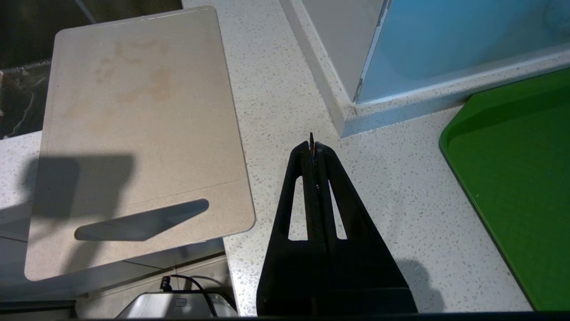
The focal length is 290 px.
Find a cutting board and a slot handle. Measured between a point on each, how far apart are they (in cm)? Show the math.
Cutting board: at (133, 125), depth ≈ 36.5 cm
Slot handle: at (143, 220), depth ≈ 31.5 cm
Difference across the image ≈ 11.9 cm
Depth difference = 36.5 - 31.5 = 5.0 cm
Distance = √(difference across the image² + depth difference²) = √(11.9² + 5.0²) = 12.9 cm
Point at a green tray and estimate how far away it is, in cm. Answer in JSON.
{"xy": [516, 179], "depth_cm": 33.8}
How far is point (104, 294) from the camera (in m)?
1.018
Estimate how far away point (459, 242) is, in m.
0.309
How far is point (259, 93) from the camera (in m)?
0.394
